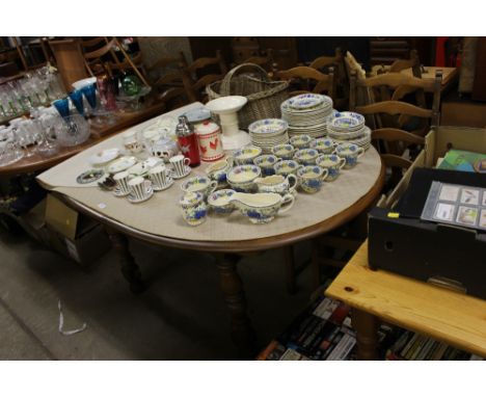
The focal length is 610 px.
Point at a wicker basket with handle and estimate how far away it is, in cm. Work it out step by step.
Pixel: (252, 91)
Edges: (209, 84), (280, 103)
Apparent size = sqrt((280 - 209)^2 + (103 - 84)^2) = 73 px
Physical size: about 36.0 cm
Depth = focal length * physical size / apparent size = 610 * 36.0 / 73 = 300.8 cm
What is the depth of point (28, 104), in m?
4.133
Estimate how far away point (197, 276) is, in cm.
359.2
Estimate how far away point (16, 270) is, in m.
3.982
